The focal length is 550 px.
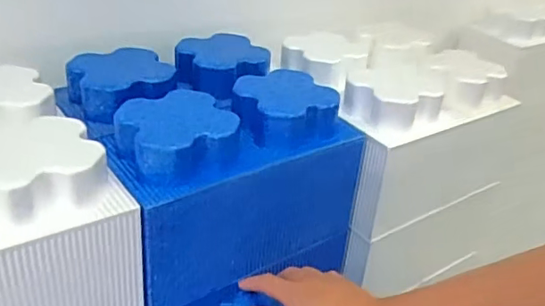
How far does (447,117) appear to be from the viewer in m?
0.782

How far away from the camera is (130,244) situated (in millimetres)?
562

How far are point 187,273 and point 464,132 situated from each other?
42.6 cm

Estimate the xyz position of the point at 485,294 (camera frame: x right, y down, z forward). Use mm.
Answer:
(160, 107, 411)

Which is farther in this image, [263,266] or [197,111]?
[263,266]

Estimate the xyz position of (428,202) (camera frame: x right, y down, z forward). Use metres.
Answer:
(0.228, 0.073, 0.798)

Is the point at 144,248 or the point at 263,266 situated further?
the point at 263,266

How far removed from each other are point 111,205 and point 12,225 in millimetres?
84

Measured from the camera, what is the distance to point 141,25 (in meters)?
0.851

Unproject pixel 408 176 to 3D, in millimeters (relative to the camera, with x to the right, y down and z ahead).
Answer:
(182, 31, 730)

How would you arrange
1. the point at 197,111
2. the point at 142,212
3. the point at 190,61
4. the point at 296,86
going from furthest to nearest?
the point at 190,61 > the point at 296,86 > the point at 197,111 > the point at 142,212

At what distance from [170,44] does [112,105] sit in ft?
0.938

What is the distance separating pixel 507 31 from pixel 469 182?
17.87 inches

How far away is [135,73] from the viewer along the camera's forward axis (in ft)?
2.232

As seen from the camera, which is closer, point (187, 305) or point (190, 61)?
point (187, 305)

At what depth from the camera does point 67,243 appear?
513mm

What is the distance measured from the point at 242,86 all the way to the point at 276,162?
4.33 inches

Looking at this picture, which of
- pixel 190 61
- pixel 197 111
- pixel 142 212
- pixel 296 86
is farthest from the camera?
pixel 190 61

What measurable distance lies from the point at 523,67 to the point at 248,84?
73.5 centimetres

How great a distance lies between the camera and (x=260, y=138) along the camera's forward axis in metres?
0.648

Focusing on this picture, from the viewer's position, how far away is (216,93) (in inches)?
29.57

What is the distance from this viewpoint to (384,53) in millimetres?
875

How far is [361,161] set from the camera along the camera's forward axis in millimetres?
695
